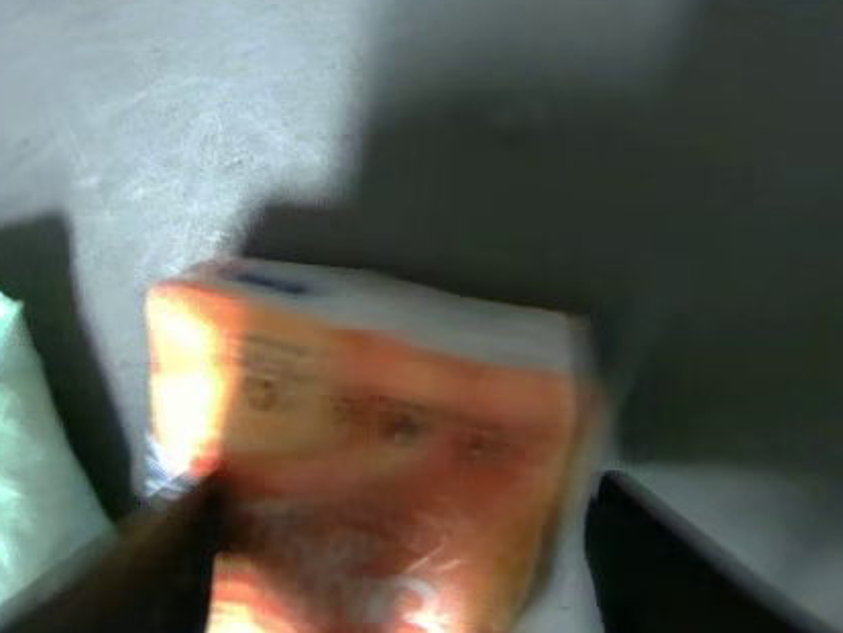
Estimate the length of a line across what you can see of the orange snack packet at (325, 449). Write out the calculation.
Actual span ≈ 5.4 cm
Opposite edges: (151, 449), (575, 449)
Span in pixels = 575 - 151 = 424 px
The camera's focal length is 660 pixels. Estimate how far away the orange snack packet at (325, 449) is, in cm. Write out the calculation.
Distance = focal length · actual span / span in pixels = 660 · 5.4 / 424 = 8.4 cm
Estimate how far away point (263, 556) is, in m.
0.08
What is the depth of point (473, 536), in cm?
7.6
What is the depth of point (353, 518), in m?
0.08
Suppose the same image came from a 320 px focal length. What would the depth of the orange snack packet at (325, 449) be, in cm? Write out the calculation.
Distance = focal length · actual span / span in pixels = 320 · 5.4 / 424 = 4.1 cm
